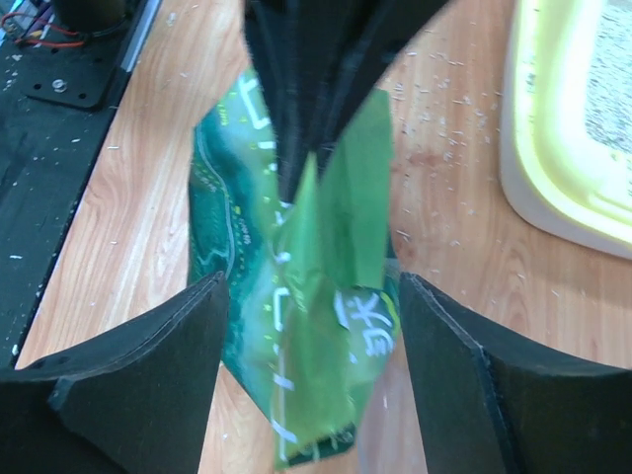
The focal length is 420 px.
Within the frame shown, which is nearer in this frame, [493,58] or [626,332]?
[626,332]

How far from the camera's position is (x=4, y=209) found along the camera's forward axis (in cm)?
33.7

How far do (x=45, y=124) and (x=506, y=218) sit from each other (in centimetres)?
41.4

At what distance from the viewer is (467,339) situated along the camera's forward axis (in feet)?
0.287

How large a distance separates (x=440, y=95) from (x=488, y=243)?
0.155m

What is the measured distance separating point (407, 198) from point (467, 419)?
0.308 m

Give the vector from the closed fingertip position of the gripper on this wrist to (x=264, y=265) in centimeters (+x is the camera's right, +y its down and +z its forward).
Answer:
(-1.9, -0.3, 5.9)

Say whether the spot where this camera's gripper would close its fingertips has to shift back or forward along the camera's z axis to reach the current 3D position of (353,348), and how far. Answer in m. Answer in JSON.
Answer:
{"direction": "forward", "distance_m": 0.039}

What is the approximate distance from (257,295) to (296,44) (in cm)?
11.7

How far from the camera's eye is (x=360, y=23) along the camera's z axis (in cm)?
12.7

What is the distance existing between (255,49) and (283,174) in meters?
0.053

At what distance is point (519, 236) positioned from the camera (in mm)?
376

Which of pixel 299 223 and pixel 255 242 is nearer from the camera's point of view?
pixel 299 223

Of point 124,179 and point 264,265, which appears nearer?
point 264,265

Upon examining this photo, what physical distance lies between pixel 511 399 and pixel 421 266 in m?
0.302

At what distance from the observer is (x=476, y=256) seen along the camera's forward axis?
36.6cm

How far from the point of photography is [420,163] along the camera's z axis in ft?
1.279

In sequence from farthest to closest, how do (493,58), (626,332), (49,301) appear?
(493,58)
(626,332)
(49,301)

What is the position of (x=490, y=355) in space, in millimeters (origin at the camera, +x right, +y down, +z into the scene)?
(32, 22, 78)

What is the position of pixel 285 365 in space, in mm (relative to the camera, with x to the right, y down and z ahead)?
(-12, 50, 164)

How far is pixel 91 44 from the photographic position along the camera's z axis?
38.6cm

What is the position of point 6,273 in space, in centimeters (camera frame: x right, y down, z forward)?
(-23.9, 2.8, 32.3)

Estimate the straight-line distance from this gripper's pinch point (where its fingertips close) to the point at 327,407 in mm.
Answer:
45

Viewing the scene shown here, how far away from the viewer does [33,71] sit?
37.2 centimetres

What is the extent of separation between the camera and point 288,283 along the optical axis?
165 millimetres

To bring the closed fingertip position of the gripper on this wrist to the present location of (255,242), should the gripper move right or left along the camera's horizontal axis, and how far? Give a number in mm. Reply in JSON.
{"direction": "left", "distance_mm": 25}

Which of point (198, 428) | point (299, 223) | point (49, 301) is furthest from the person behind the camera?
point (49, 301)
